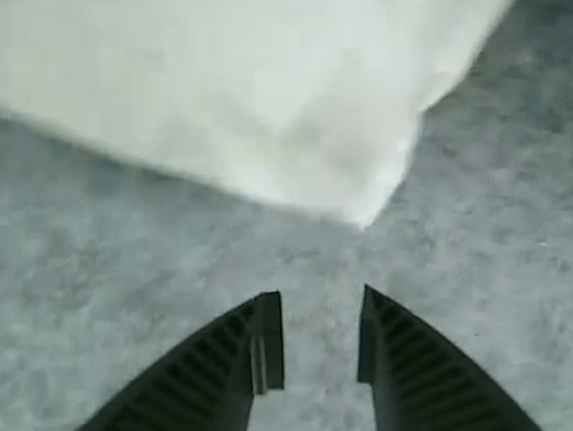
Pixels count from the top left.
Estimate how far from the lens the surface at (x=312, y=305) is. about 16.6 cm
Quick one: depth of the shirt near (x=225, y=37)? about 13.3 cm
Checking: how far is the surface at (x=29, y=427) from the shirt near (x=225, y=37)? about 11.9 cm
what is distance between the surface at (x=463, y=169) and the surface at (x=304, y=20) about 5.4 cm
